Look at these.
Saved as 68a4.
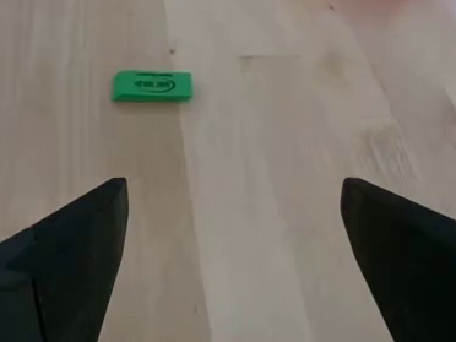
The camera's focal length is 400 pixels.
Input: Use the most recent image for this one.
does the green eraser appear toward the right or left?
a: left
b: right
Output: a: left
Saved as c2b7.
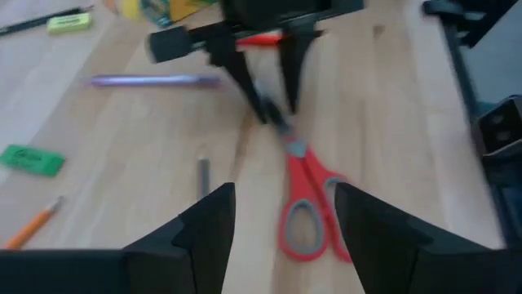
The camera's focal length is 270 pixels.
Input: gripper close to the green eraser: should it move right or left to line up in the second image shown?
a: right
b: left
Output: b: left
